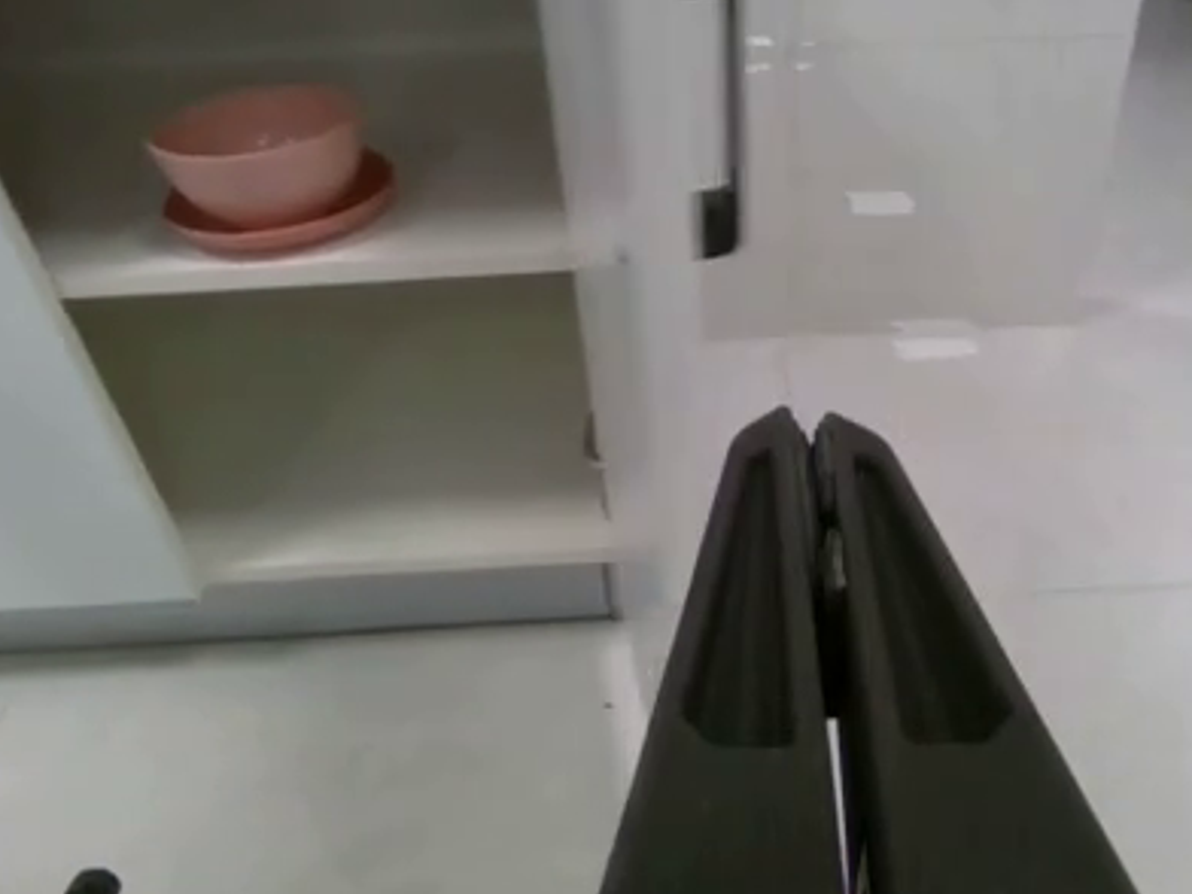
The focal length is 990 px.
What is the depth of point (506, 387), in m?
1.01
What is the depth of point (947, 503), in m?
1.08
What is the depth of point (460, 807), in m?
0.82
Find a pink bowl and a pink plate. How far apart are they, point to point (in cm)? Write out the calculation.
Pink bowl: pixel (229, 168), depth ≈ 65.9 cm
Pink plate: pixel (235, 241), depth ≈ 69.2 cm
Difference across the image ≈ 4.3 cm
Depth difference = 69.2 - 65.9 = 3.3 cm
Total distance = √(difference across the image² + depth difference²) = √(4.3² + 3.3²) = 5.4 cm
